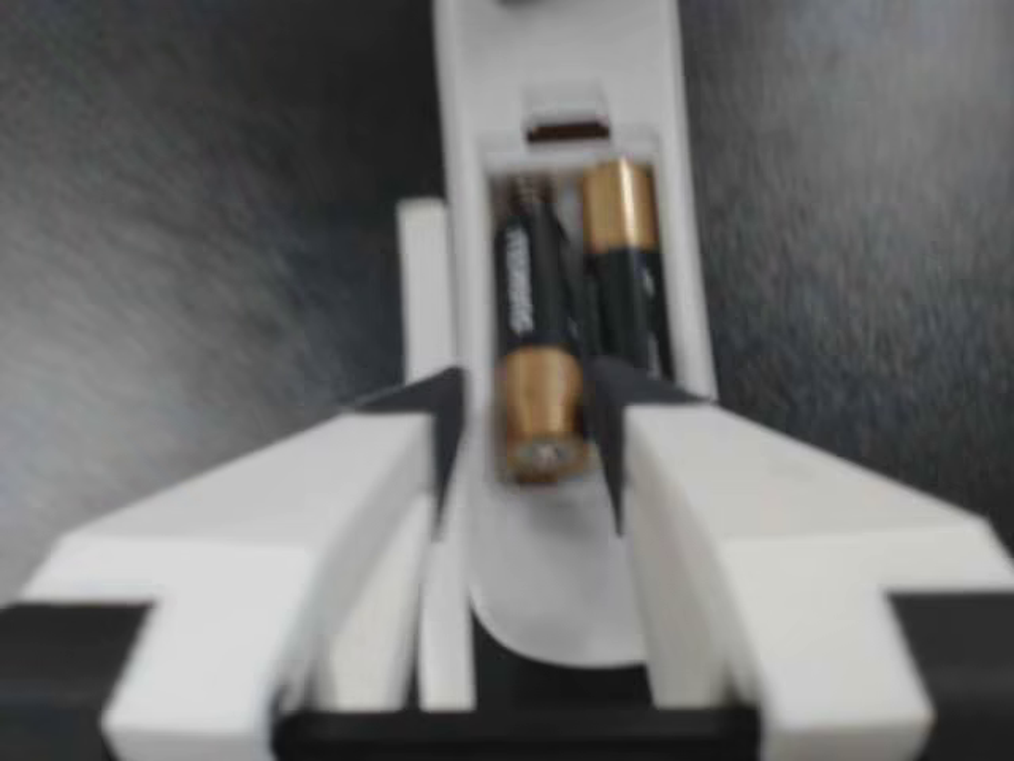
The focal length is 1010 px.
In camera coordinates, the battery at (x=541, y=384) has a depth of sixteen centimetres.
